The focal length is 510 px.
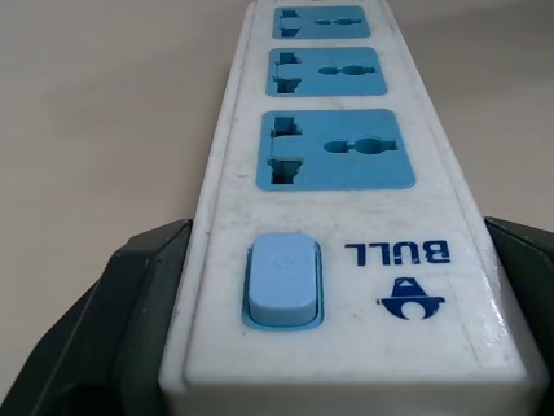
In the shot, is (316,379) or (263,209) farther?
(263,209)

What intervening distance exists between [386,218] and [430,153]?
1.11 inches

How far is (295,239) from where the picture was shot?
0.288 ft

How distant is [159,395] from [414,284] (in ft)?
0.140

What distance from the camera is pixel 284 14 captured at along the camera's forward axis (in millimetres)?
201

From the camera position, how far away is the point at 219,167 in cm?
11.6

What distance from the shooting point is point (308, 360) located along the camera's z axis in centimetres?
7.3

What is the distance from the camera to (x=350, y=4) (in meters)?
0.208

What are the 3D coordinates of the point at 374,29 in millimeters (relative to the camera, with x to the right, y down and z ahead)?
(36, -65, 183)

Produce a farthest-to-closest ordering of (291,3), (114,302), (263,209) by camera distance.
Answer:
(291,3), (263,209), (114,302)

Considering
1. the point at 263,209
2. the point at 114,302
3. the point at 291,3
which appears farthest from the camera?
the point at 291,3

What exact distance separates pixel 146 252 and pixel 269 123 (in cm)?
6.2

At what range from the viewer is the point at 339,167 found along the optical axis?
0.112m

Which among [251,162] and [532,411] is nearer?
[532,411]

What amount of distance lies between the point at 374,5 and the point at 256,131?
109mm

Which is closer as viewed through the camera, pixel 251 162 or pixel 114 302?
pixel 114 302

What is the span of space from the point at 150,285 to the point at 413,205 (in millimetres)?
53

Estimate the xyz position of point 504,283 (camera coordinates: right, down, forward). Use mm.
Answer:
(37, 12, 82)

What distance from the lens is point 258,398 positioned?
0.072 metres

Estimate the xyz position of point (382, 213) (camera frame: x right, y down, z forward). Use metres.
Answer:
(0.020, 0.001, 0.098)

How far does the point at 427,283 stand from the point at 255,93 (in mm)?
83

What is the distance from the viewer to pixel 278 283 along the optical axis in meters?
0.079

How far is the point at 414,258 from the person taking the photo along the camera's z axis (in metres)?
0.088
